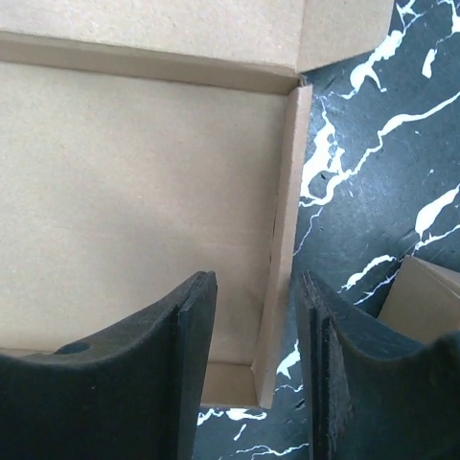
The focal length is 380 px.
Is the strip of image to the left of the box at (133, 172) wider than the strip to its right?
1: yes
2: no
2
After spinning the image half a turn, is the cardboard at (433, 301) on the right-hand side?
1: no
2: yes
1
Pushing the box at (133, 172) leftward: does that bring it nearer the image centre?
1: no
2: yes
1
